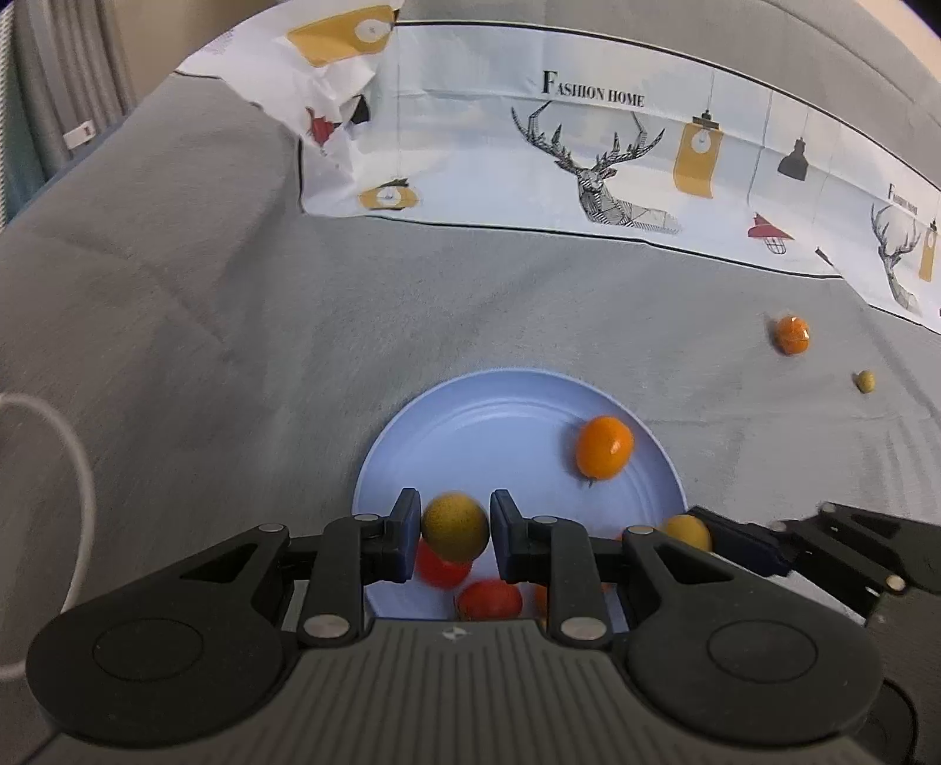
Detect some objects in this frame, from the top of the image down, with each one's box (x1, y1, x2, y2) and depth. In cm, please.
- orange cherry tomato: [775, 315, 810, 355], 33.1 cm
- blue plate: [352, 369, 686, 619], 27.0 cm
- orange cherry tomato: [576, 416, 634, 480], 25.1 cm
- red cherry tomato: [415, 538, 472, 590], 20.9 cm
- red cherry tomato: [455, 579, 523, 621], 20.0 cm

